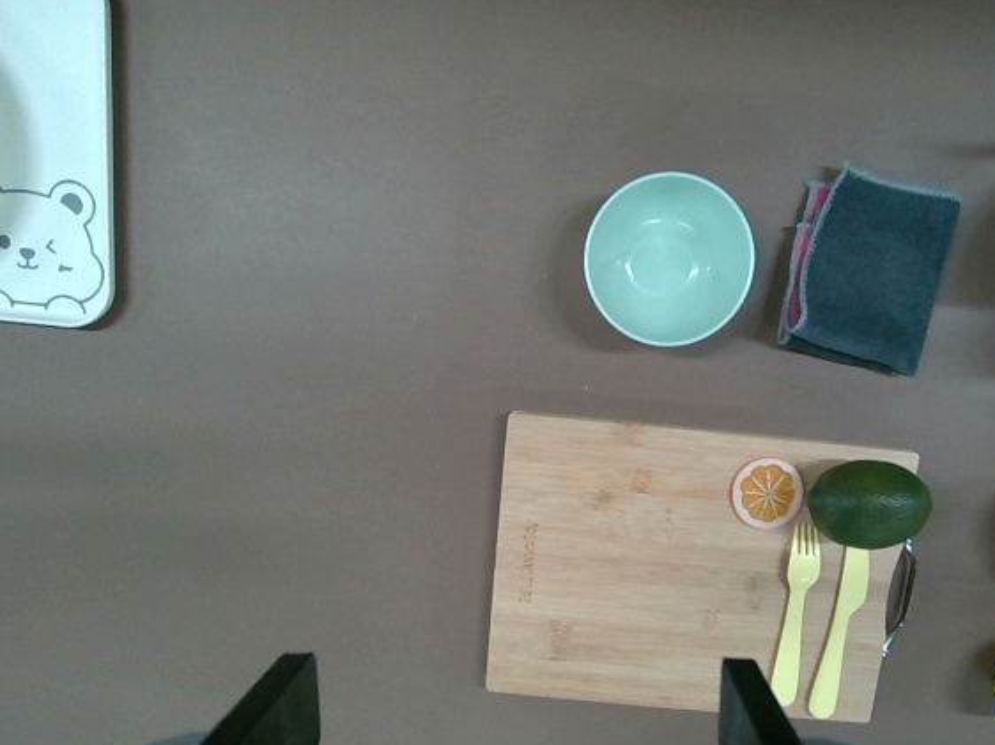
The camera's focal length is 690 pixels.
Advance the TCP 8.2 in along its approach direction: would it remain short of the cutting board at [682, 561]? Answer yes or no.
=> Yes
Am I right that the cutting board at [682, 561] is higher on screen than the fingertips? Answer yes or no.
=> Yes
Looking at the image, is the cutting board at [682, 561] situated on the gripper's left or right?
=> Right
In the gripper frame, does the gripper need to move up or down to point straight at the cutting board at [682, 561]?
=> Down
